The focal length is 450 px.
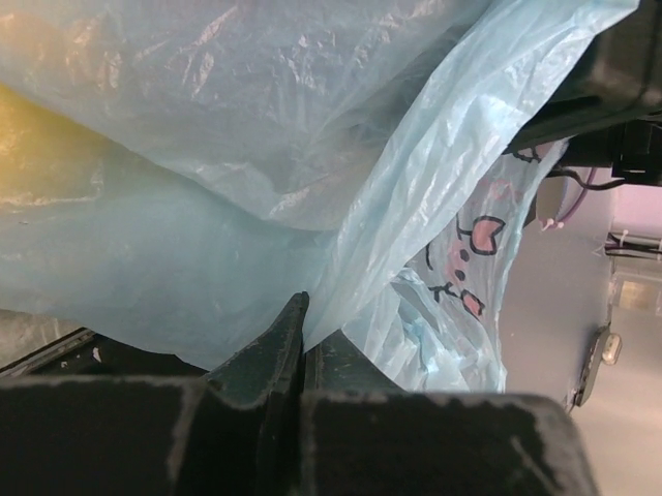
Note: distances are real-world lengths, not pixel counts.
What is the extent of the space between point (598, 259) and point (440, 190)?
76.5 centimetres

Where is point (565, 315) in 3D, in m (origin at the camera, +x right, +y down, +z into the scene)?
(0.354, 0.102, 0.672)

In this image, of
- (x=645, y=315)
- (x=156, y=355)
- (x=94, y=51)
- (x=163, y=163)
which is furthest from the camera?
(x=645, y=315)

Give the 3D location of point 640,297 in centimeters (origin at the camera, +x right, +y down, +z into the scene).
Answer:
(59.1, 9.4, 84.4)

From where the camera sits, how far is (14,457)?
3.0 cm

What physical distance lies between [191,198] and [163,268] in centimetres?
3.3

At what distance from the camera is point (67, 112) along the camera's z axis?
171 mm

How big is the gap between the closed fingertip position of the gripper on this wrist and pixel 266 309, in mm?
55

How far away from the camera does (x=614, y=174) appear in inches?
18.04

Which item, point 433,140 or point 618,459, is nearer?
point 433,140

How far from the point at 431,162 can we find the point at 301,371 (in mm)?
57

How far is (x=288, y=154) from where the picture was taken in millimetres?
185

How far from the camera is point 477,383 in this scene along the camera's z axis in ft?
0.598

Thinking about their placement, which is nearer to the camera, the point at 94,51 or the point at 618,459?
the point at 94,51

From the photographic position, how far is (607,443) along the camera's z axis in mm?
1087

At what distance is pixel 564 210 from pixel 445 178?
55.1 cm

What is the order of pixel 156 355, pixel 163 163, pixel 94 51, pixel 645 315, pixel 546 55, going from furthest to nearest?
1. pixel 645 315
2. pixel 156 355
3. pixel 163 163
4. pixel 94 51
5. pixel 546 55

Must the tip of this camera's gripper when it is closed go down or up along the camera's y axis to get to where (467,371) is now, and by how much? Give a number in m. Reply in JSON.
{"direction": "down", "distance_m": 0.032}

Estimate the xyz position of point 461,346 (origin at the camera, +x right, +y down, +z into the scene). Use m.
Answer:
(0.054, 0.041, 0.185)

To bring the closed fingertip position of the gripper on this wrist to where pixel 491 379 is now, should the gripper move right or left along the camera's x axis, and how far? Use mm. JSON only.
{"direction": "right", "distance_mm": 73}

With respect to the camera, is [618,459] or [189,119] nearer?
[189,119]

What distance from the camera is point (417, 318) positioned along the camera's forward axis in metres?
0.182

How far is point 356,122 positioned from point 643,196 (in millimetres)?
751

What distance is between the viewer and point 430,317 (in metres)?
0.184

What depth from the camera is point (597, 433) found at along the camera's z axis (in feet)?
3.556

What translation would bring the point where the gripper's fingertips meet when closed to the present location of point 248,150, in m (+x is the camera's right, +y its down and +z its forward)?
(-0.028, -0.059, 0.036)

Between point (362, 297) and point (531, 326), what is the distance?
53.7 centimetres
